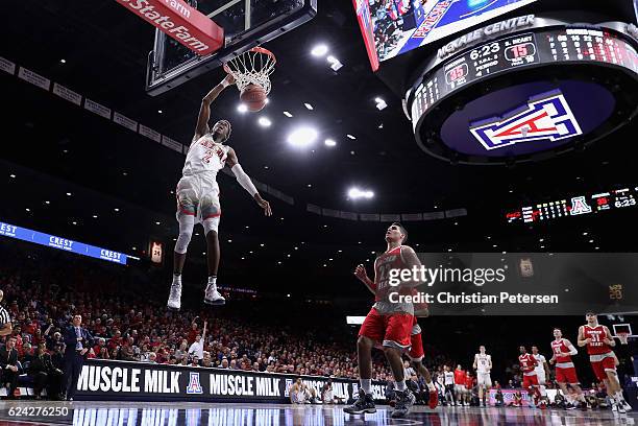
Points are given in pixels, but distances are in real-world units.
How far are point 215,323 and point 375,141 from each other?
11393mm

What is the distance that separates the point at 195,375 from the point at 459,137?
7257 millimetres

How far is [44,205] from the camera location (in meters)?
21.1

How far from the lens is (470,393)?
19391mm

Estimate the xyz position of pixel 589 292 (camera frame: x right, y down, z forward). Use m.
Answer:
(15.57, 4.59, 29.45)

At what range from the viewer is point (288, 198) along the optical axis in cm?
2294

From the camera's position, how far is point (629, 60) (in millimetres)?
7352

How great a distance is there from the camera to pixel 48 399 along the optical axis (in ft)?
31.6

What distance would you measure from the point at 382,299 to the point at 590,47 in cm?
485

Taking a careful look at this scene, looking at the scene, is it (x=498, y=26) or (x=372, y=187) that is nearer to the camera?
(x=498, y=26)

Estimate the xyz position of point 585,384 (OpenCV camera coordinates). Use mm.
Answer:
(14909, 9599, 28641)

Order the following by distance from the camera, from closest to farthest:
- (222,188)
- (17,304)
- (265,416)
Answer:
(265,416) < (17,304) < (222,188)

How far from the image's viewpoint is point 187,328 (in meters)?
19.9

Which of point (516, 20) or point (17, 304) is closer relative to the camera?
point (516, 20)

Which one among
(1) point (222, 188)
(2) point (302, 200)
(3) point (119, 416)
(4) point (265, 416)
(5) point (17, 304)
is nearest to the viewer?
(3) point (119, 416)

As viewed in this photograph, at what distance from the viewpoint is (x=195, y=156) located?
5426 millimetres

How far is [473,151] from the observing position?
10656mm

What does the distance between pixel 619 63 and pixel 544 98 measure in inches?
61.7

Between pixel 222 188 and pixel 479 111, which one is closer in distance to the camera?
pixel 479 111

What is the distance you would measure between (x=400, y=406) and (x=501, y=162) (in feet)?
22.3

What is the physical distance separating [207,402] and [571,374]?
26.5ft

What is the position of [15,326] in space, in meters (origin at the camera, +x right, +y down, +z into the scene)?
(-7.71, 2.87, 12.98)

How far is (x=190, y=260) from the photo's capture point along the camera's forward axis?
1013 inches
